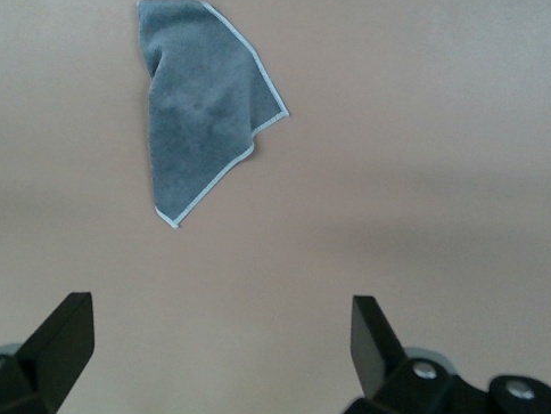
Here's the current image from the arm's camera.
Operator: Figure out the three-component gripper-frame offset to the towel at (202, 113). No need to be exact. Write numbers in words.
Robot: Left: five centimetres, then up: five centimetres, then forward: forty centimetres.
